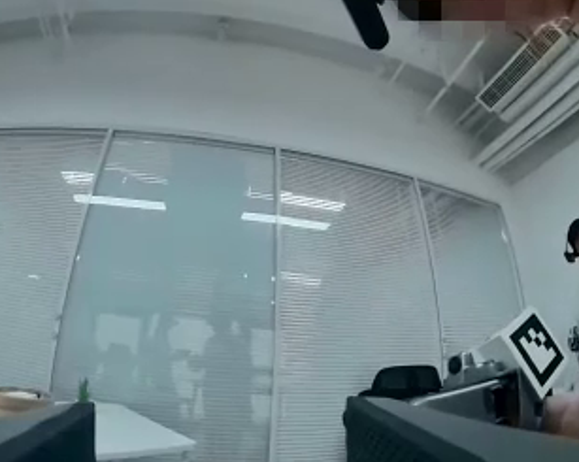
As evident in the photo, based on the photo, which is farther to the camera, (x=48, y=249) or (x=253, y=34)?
(x=253, y=34)

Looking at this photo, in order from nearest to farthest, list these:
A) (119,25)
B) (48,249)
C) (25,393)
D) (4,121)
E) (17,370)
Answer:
(25,393), (17,370), (48,249), (4,121), (119,25)

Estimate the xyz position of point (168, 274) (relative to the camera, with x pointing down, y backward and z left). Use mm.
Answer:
(213, -1322, 601)

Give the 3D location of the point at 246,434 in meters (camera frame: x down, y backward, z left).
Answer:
(0.943, -1.110, 0.169)

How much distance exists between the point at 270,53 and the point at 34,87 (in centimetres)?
194.0

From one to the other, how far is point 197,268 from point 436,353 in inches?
59.74

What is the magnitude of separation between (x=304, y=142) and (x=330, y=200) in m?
0.47

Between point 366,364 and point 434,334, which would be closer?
point 366,364

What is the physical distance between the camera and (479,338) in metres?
1.78

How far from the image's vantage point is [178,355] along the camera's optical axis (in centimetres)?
117.1

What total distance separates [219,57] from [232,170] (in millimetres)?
1167

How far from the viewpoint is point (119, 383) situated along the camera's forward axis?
1027 millimetres

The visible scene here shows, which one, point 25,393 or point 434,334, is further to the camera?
point 434,334

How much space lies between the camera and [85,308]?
111.4 cm

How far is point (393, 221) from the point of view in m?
1.93

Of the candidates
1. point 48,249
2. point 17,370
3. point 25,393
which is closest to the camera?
point 25,393

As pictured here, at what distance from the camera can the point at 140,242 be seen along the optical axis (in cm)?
134.4

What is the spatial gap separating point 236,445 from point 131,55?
2770 millimetres

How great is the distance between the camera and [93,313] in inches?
44.00

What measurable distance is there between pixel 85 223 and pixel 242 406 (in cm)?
126.0

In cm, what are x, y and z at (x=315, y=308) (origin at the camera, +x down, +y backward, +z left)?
(40.9, -149.3, -14.8)

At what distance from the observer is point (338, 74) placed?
246.4 centimetres

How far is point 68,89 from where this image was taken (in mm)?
1610
